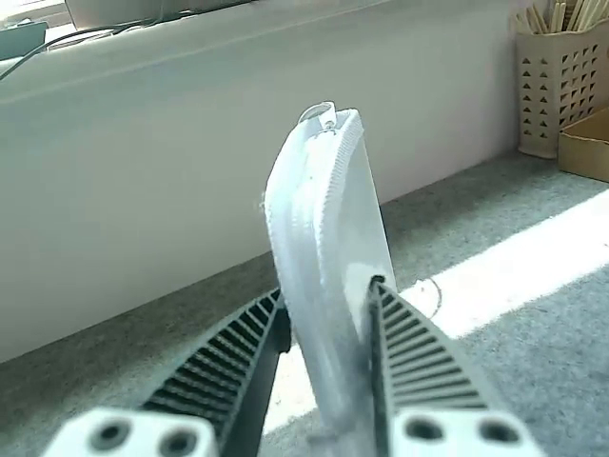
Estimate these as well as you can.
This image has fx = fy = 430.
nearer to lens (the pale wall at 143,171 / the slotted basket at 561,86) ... pale wall
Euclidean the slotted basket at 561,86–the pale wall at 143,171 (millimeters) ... 510
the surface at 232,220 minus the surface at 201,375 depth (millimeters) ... 404
